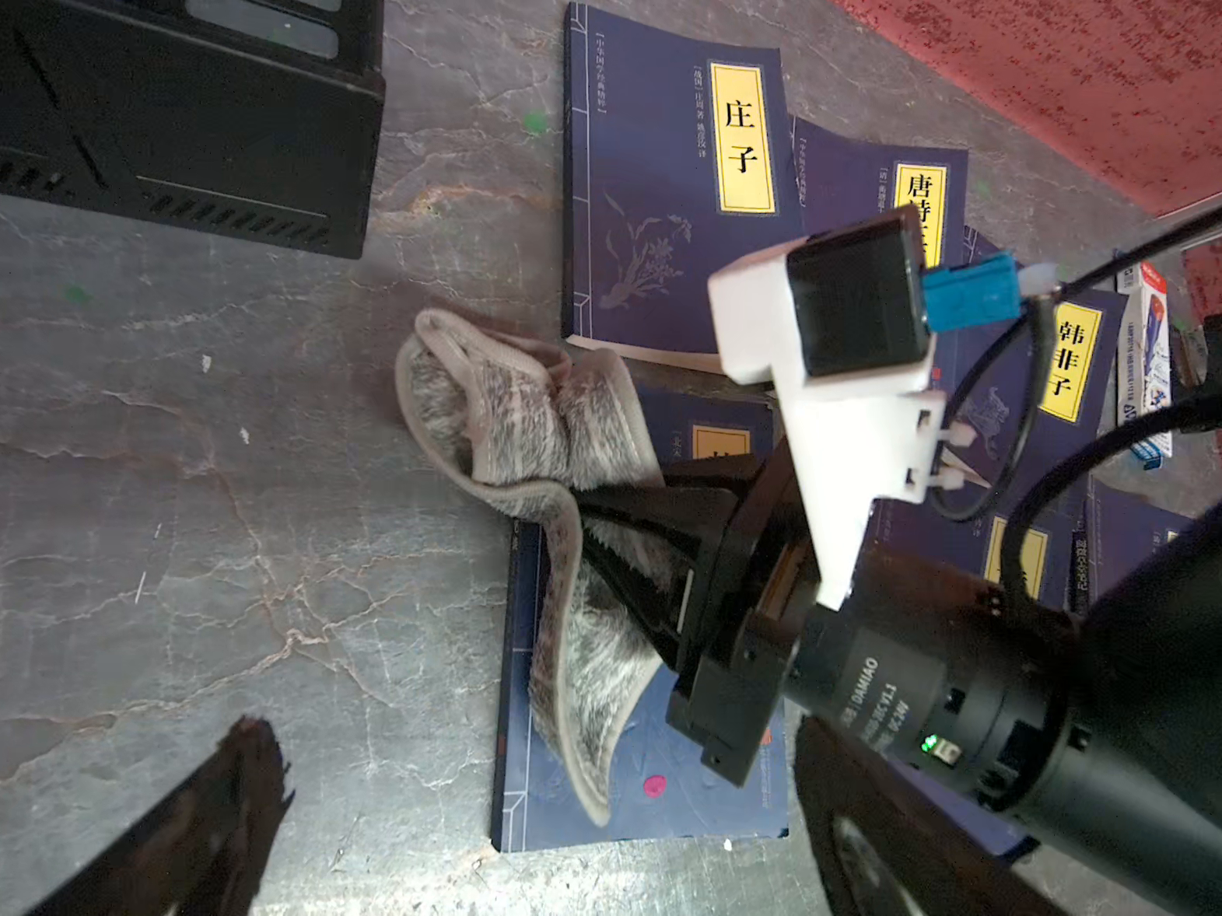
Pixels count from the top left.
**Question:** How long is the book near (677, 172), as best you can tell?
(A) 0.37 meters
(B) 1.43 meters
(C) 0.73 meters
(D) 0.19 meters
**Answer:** (D)

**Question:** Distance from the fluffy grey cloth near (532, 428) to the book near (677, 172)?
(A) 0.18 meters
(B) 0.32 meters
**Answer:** (A)

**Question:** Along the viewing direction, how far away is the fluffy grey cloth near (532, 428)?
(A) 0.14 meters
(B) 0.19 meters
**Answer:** (B)

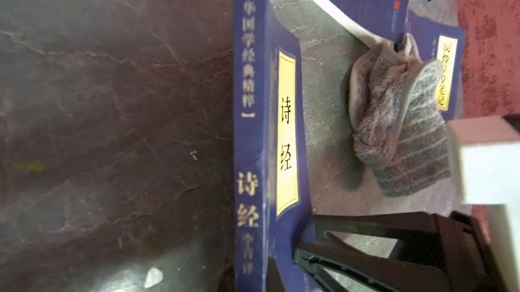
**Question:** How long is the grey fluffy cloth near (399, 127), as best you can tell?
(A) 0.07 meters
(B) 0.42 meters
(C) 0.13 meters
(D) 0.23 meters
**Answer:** (C)

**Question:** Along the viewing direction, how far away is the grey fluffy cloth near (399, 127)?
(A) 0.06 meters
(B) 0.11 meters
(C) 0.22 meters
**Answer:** (C)

